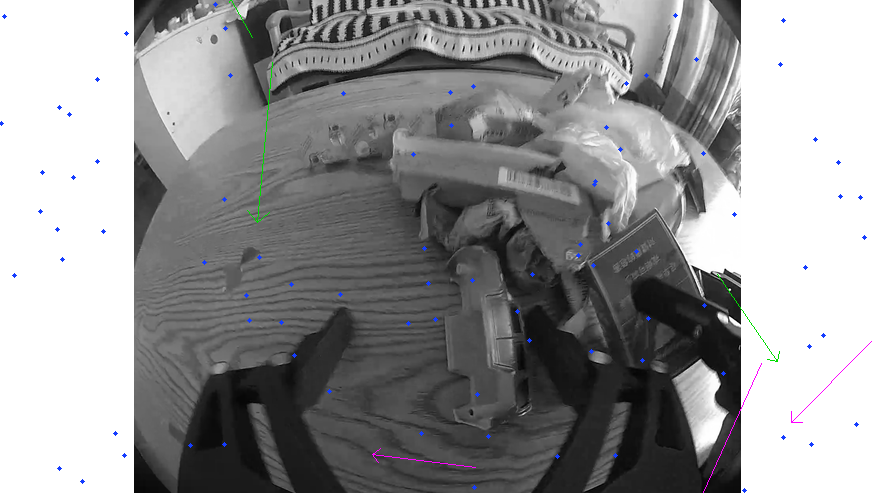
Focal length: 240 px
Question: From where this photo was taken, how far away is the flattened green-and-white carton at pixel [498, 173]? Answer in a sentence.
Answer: In camera coordinates, the flattened green-and-white carton at pixel [498, 173] has a depth of 4.3 in.

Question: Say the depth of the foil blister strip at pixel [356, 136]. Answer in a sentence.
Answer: The distance between the lens and the foil blister strip at pixel [356, 136] is 6.3 in.

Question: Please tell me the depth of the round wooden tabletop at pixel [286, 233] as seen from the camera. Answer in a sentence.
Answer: The round wooden tabletop at pixel [286, 233] appears at a camera distance of 5.8 in.

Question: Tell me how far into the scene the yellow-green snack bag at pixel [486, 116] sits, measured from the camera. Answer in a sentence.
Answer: In this image, the depth of the yellow-green snack bag at pixel [486, 116] is roughly 5.0 in.

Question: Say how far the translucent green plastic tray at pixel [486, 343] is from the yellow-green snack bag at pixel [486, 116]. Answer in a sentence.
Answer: The distance separating the translucent green plastic tray at pixel [486, 343] and the yellow-green snack bag at pixel [486, 116] is roughly 4.7 in.

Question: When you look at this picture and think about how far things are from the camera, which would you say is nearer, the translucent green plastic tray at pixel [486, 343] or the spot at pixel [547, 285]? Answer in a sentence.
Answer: In the comparison between the translucent green plastic tray at pixel [486, 343] and the spot at pixel [547, 285], the closer to the camera is the translucent green plastic tray at pixel [486, 343].

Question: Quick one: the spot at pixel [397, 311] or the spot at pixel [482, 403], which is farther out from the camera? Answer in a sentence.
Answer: Of the spot at pixel [482, 403] and the spot at pixel [397, 311], the camera is farther from the spot at pixel [397, 311].

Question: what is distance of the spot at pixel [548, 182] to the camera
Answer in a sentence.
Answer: The distance from the camera to the spot at pixel [548, 182] is 4.1 in.

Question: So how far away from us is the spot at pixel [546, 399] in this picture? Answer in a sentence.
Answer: The estimated depth of the spot at pixel [546, 399] from the camera is 3.8 in.

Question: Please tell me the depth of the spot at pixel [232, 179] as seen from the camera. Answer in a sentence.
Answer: The picture puts the spot at pixel [232, 179] at a depth of 7.1 in.

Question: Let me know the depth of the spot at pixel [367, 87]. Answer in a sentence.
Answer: In this image, the depth of the spot at pixel [367, 87] is roughly 10.0 in.

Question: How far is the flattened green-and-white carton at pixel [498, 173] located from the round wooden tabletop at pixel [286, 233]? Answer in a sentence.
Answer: Measured in 3D, the distance from the flattened green-and-white carton at pixel [498, 173] to the round wooden tabletop at pixel [286, 233] is 5.6 in.

